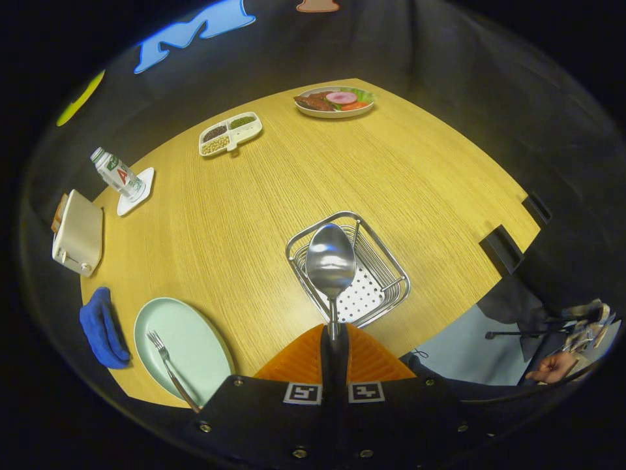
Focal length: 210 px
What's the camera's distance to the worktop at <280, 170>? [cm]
Maybe 34.9 centimetres.

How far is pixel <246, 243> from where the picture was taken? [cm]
That's 29.6 centimetres.

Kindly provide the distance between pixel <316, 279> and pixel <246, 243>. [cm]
About 18.3 centimetres.

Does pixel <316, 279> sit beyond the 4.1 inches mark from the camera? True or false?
true

